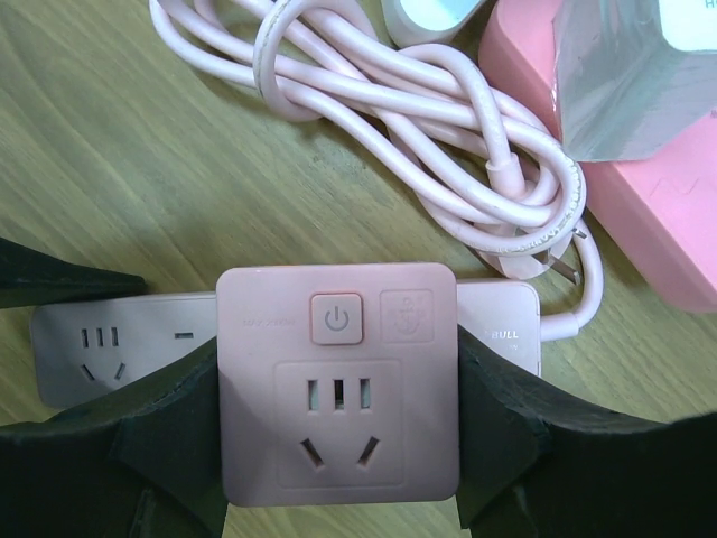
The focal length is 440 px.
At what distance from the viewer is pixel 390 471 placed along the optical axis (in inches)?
4.14

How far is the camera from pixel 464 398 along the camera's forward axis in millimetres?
107

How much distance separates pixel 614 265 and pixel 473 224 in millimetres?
61

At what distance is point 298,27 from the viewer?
0.152m

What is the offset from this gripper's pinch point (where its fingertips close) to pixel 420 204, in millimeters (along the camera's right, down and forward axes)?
(29, -46, 25)

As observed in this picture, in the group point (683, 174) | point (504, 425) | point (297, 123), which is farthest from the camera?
point (297, 123)

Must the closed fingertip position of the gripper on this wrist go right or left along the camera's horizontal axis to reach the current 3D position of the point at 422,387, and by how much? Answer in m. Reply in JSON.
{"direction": "right", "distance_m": 0.020}

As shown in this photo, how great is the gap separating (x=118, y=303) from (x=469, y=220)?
13.6 centimetres

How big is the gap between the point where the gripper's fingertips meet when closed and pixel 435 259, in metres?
0.051

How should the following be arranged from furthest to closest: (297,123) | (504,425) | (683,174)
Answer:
(297,123) → (683,174) → (504,425)

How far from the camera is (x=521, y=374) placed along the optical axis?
0.310ft

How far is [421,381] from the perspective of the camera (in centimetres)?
10.5

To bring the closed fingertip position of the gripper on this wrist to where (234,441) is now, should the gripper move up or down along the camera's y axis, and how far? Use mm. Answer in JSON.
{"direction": "down", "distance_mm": 21}

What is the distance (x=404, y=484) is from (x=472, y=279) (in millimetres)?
85

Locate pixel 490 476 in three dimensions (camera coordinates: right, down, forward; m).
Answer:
(0.025, 0.040, 0.087)

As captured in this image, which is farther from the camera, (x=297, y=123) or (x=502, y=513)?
(x=297, y=123)

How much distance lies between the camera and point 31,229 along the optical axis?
0.183 metres

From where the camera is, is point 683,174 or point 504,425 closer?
point 504,425

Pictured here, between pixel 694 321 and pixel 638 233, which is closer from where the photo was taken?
pixel 638 233

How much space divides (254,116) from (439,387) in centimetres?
12.7

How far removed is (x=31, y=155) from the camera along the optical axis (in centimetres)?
17.9

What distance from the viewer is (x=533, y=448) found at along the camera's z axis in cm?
6.3

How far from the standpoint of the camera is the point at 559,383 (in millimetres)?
180

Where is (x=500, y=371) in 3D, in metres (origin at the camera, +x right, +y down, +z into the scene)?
(0.031, 0.022, 0.097)

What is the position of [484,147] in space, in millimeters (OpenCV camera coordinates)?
(44, -45, 157)

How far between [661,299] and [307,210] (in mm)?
145

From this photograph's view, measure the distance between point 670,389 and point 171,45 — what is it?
0.233 meters
